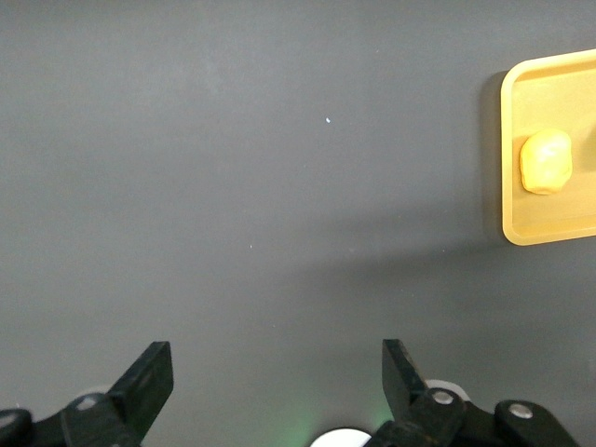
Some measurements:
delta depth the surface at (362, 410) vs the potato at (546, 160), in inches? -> about 6.3in
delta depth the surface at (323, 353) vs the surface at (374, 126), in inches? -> about 3.9in
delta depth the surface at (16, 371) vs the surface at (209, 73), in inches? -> about 5.0in
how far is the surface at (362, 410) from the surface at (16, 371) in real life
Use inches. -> about 24.7in
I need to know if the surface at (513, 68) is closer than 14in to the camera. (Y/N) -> N
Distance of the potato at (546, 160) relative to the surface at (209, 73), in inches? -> about 19.3in
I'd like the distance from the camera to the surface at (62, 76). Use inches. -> about 20.2in
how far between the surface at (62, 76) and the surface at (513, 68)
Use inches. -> about 24.8in
